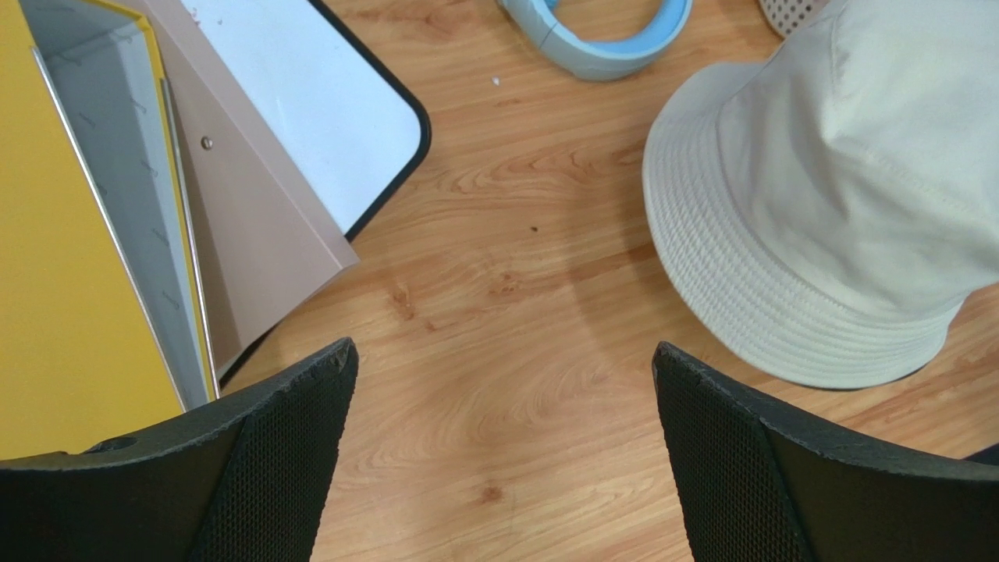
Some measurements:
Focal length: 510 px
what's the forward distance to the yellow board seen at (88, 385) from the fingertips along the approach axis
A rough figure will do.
2 in
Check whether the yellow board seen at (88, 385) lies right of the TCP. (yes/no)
no
